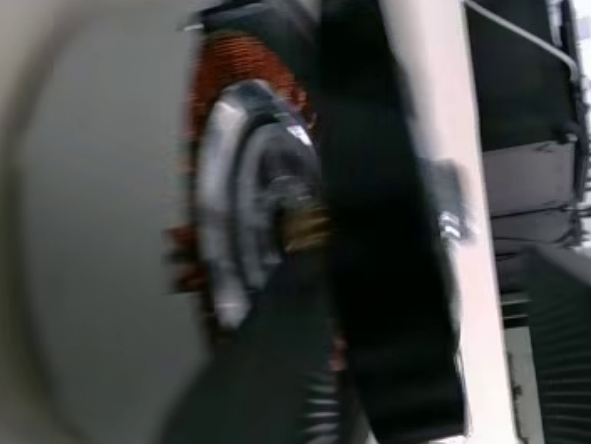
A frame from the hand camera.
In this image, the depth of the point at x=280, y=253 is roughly 11.2 cm.
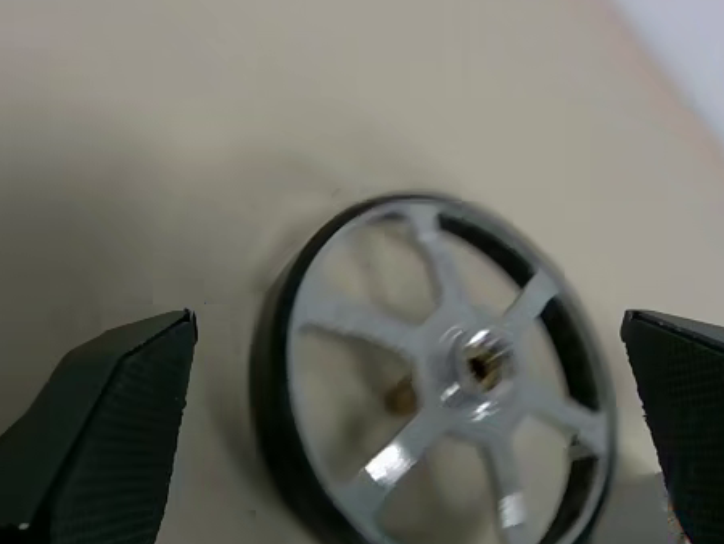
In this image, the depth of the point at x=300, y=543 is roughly 11.6 cm.
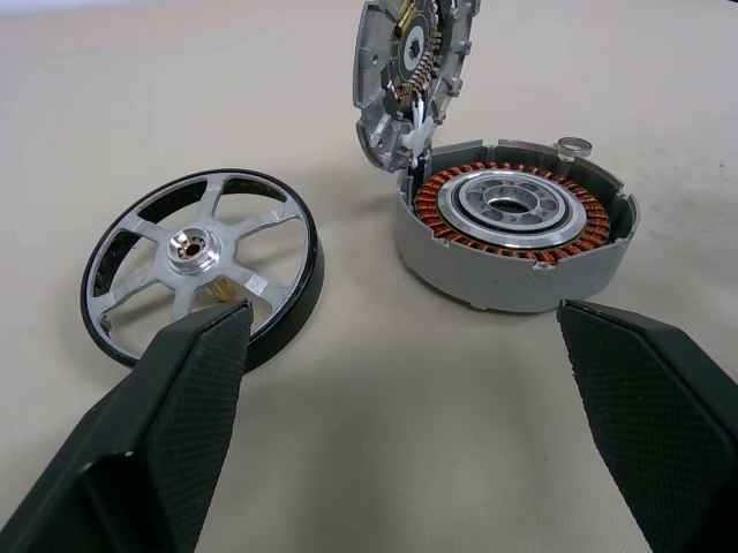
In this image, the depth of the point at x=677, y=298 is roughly 17.2 cm.
